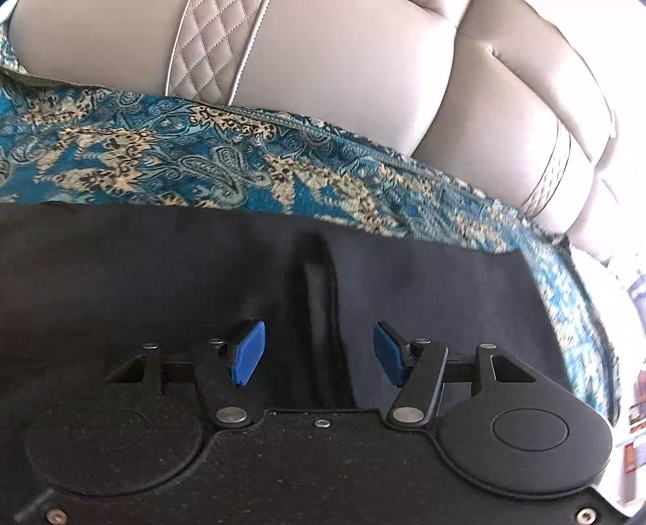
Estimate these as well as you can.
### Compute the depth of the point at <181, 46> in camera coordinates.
Approx. 24.8 cm

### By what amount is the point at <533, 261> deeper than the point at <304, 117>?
Approx. 5.9 cm

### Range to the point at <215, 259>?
Approx. 16.5 cm

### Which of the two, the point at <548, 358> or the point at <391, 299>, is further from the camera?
The point at <548, 358>

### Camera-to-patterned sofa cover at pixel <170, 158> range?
Approx. 23.1 cm

